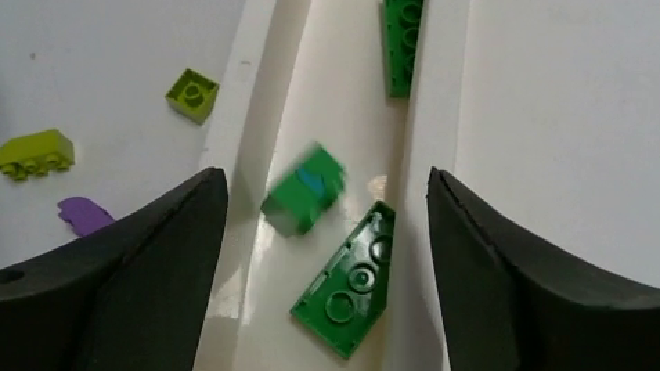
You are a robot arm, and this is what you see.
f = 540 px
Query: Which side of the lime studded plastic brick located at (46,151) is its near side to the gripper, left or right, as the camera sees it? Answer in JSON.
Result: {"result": "right"}
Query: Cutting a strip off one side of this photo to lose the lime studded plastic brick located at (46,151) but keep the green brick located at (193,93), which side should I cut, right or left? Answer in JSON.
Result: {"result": "left"}
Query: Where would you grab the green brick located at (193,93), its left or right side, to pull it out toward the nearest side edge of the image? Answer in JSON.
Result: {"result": "left"}
